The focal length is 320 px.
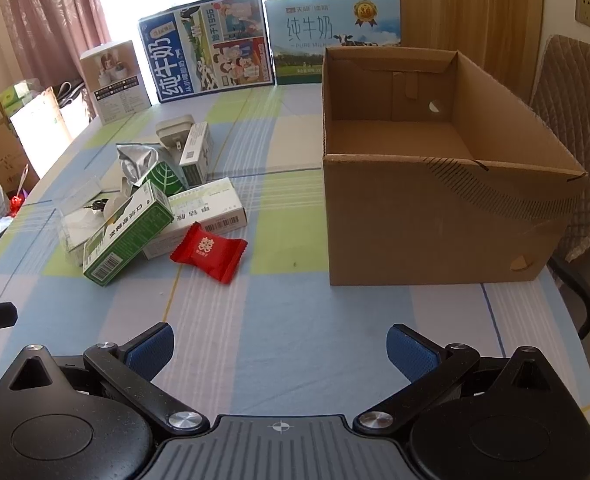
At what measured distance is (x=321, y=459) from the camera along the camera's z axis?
0.153 feet

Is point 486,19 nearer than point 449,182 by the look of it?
No

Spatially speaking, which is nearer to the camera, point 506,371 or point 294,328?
point 506,371

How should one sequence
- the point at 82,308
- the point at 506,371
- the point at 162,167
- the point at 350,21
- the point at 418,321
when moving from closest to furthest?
the point at 506,371
the point at 418,321
the point at 82,308
the point at 162,167
the point at 350,21

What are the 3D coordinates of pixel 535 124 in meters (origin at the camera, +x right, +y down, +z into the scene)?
(0.234, -0.112, 0.237)

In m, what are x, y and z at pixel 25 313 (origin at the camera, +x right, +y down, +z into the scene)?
(-0.330, 0.088, 0.291)

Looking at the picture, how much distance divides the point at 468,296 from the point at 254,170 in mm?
310

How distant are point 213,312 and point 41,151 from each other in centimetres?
130.2

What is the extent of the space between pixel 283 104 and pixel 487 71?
615 millimetres

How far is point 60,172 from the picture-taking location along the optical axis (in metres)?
0.530

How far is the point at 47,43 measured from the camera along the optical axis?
1203 mm

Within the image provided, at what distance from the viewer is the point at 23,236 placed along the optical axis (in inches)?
15.81

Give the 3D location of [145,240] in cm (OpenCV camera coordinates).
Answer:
(-15.1, 0.0, 30.8)

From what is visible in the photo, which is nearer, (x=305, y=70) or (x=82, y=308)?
(x=82, y=308)

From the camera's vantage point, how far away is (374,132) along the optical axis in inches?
18.70

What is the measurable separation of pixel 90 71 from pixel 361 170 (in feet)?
2.299

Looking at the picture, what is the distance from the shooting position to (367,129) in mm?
482

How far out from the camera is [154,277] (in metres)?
0.317

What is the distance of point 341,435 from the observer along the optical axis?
53 mm

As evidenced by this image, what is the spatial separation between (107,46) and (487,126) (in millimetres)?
757

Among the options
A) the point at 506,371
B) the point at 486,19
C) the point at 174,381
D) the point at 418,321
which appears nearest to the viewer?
the point at 506,371

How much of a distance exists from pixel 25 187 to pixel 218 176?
113.7 centimetres

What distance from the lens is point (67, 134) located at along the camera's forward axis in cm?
124.8
